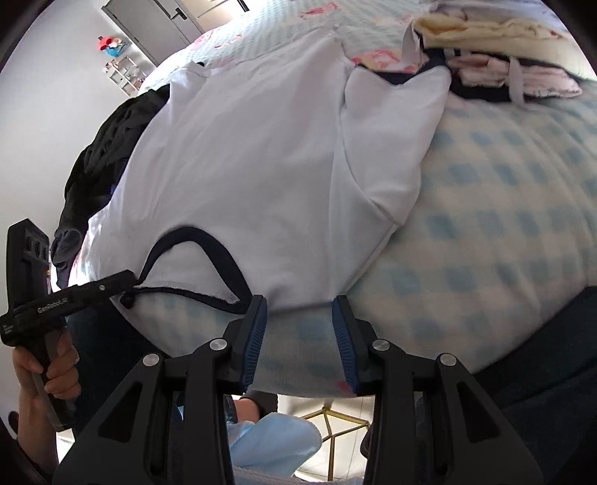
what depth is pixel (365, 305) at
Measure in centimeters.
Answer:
I'd estimate 11.2 cm.
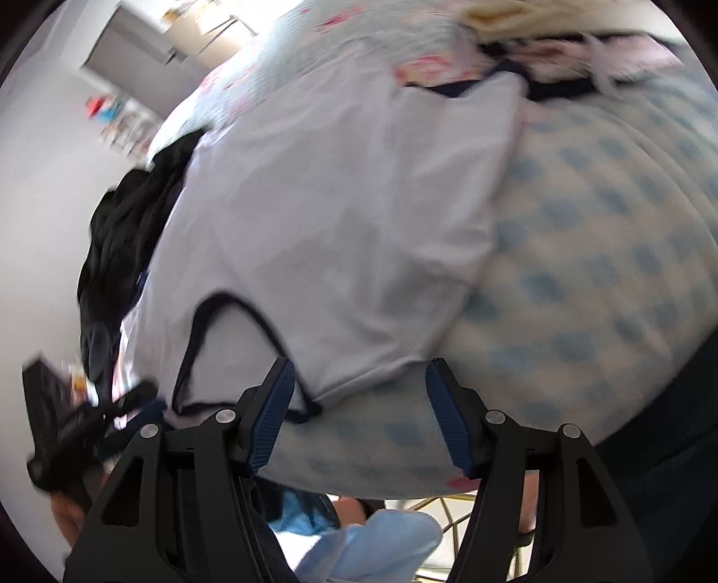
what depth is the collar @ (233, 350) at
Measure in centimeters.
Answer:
I'd estimate 17.8 cm.
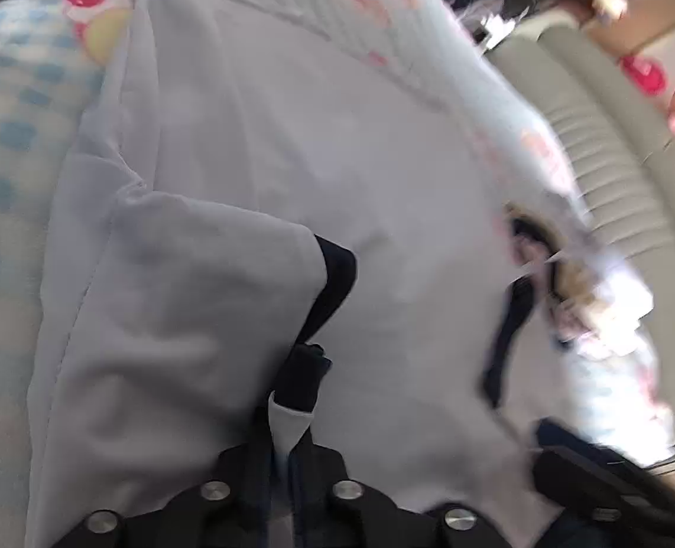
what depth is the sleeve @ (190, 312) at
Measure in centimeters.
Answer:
I'd estimate 9.2 cm.
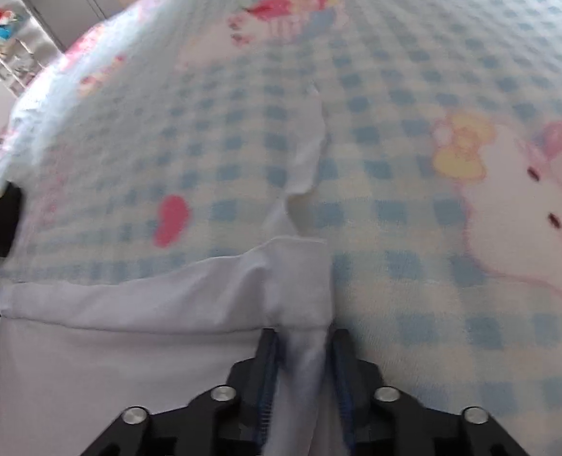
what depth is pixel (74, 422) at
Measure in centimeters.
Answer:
I'd estimate 11.8 cm.
